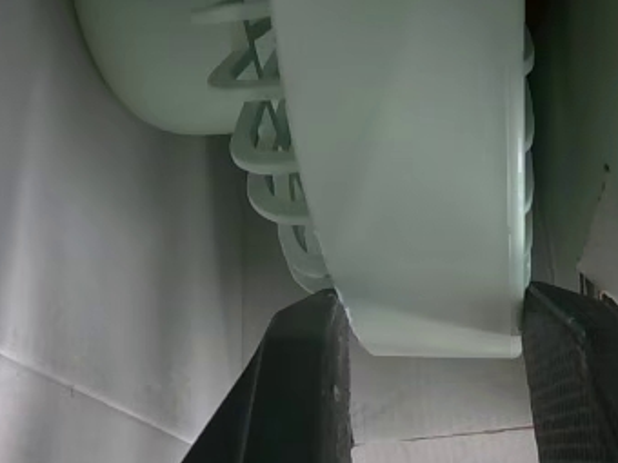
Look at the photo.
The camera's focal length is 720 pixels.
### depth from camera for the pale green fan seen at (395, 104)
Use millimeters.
approximately 72 mm

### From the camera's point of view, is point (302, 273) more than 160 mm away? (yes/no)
no

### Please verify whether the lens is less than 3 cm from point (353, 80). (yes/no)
no

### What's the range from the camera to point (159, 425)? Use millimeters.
approximately 128 mm

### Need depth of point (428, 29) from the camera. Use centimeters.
approximately 6.7 cm

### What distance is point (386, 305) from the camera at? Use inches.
approximately 3.6 in

